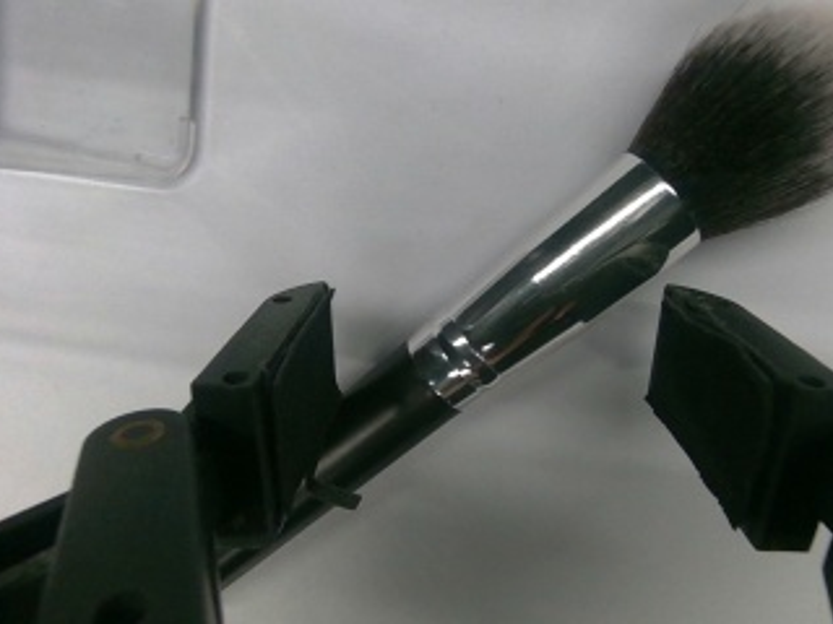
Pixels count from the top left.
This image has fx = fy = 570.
### What width must the gripper clear to close on the silver ferrule near (623, 232)?
roughly 0.016 meters

### How far is the silver ferrule near (623, 232) from where the picture was taken?
roughly 0.093 meters

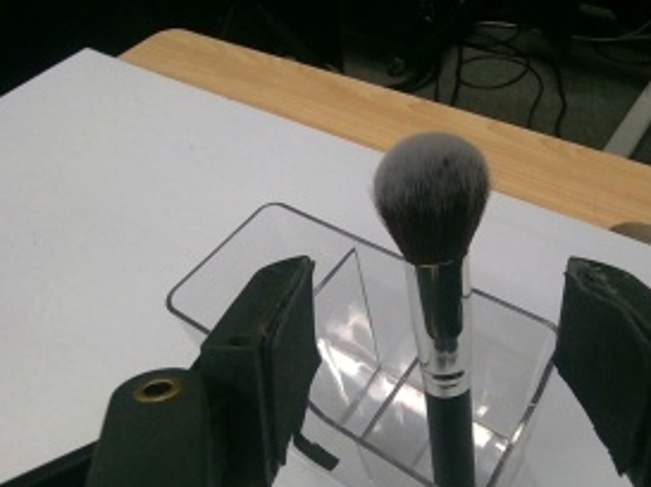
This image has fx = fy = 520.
### How far is the makeup brush near (430, 177) from where the picture was taken?
roughly 0.141 meters

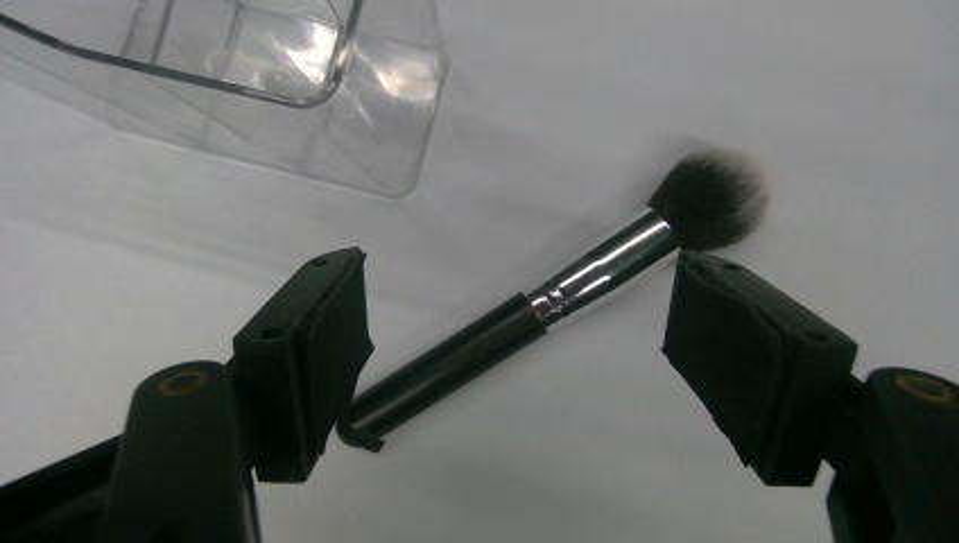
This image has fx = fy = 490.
### How far is the silver ferrule near (641, 247) from where the picture was taken?
roughly 0.160 meters

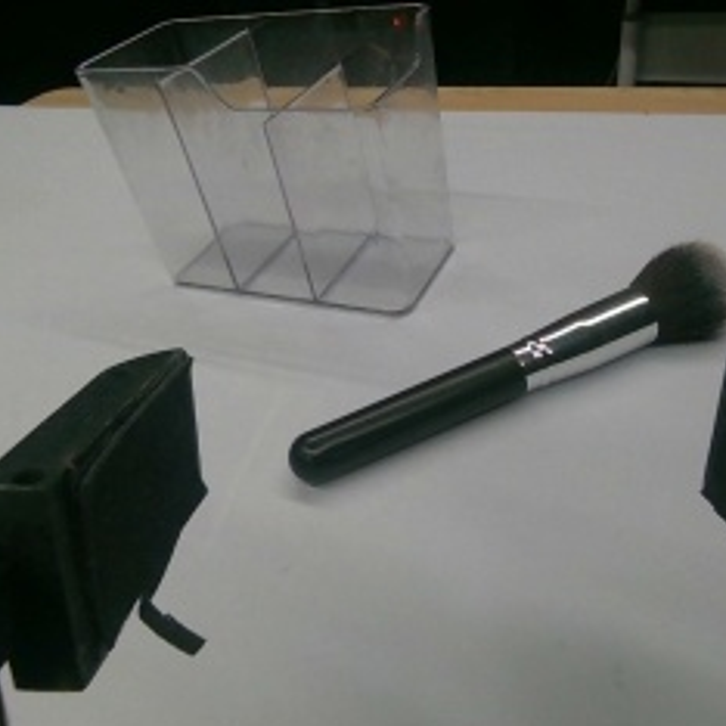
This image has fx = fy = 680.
### How far is the makeup brush near (677, 305) from where the picture was taken?
roughly 0.226 meters

